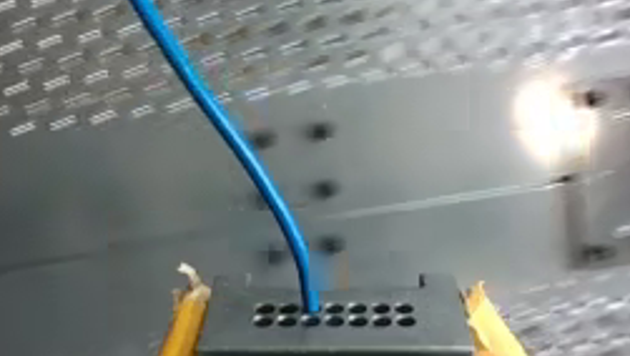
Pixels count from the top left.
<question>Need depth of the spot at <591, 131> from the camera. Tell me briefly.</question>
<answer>Looks like 39.8 cm.</answer>
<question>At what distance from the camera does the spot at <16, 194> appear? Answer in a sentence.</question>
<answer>The depth is 39.2 cm.</answer>
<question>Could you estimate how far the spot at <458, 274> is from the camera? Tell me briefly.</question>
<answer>Depth: 40.4 cm.</answer>
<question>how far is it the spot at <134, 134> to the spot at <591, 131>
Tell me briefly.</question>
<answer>~23.8 cm</answer>
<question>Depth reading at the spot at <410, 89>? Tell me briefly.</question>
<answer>Looks like 39.4 cm.</answer>
